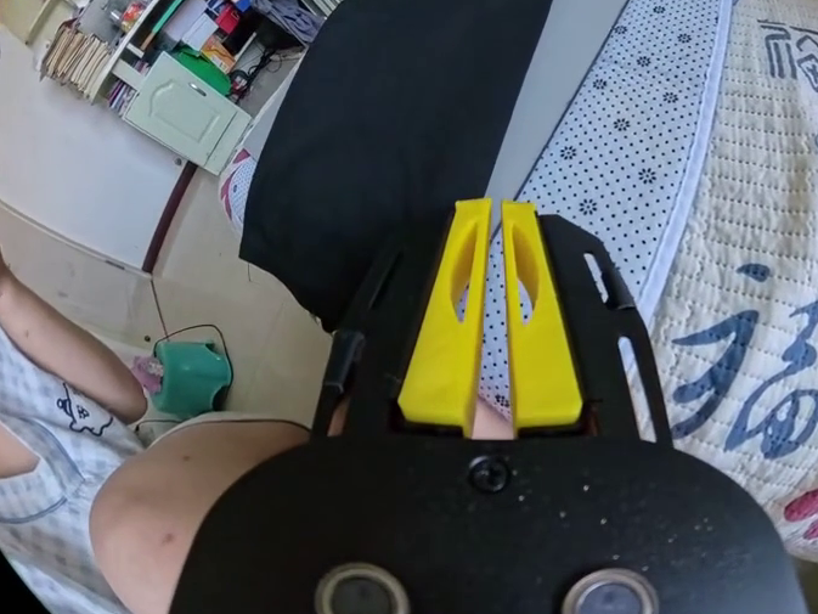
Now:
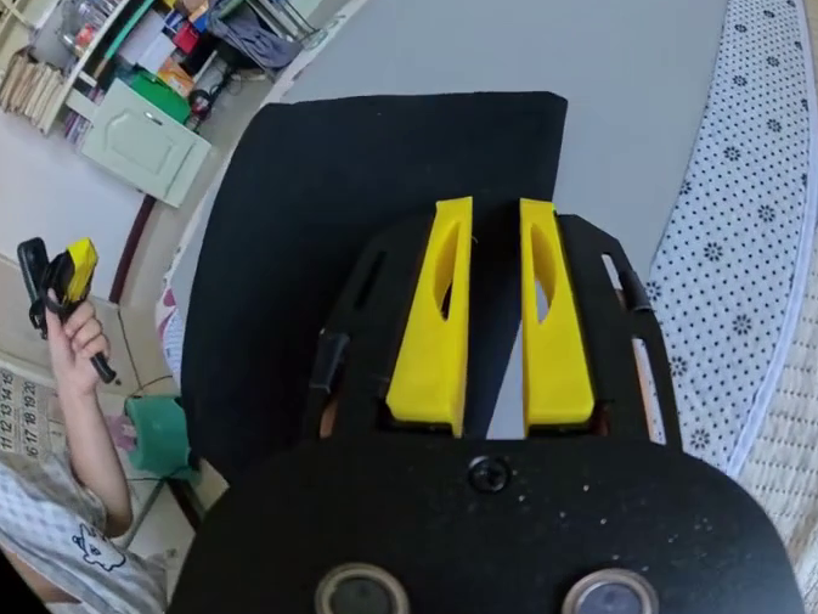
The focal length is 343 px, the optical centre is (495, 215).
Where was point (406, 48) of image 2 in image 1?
out of view
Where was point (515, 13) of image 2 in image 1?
out of view
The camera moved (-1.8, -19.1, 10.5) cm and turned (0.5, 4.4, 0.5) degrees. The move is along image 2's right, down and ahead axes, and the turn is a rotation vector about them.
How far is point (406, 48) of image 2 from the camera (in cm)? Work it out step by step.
In image 1: out of view, so can't triangulate
Depth by eye ~ 34.4 cm
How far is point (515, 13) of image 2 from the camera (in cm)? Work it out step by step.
In image 1: out of view, so can't triangulate
Depth by eye ~ 30.7 cm
